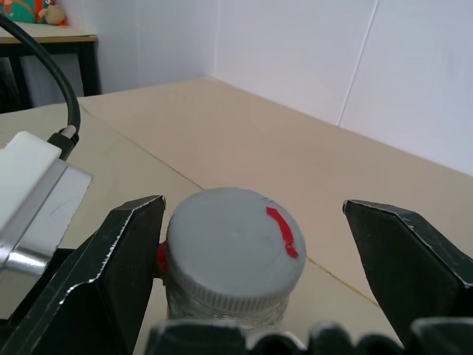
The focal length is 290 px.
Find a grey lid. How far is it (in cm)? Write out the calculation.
Location: (234, 248)
Edges: (167, 249), (305, 249)
Size in pixels = 305 - 167 = 138 px
Actual size ~ 4.0 cm
Depth = focal length * actual size / size in pixels = 290 * 4.0 / 138 = 8.4 cm
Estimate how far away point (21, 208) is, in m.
0.084
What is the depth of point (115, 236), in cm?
6.6
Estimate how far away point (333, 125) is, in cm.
66.2
